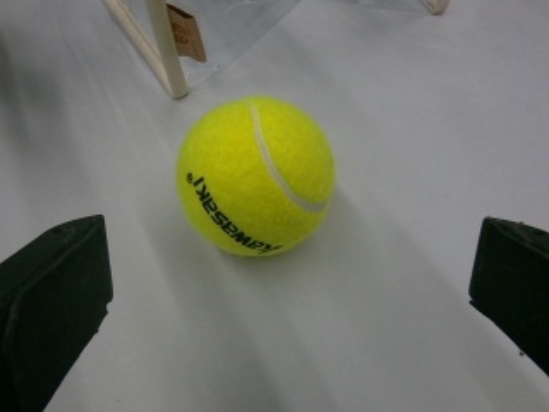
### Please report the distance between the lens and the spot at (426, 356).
158mm from the camera.

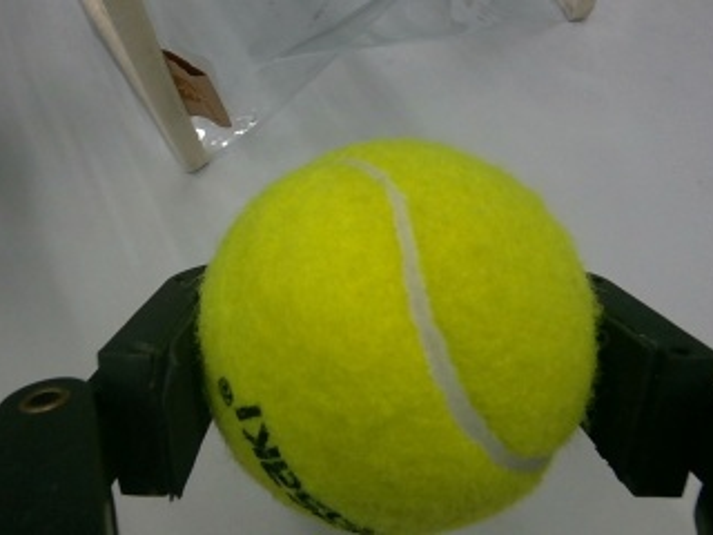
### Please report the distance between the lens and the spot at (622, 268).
195mm from the camera.

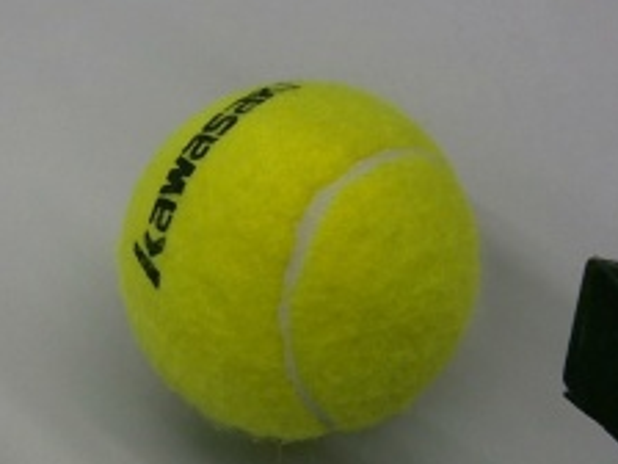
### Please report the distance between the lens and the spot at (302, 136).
93mm from the camera.

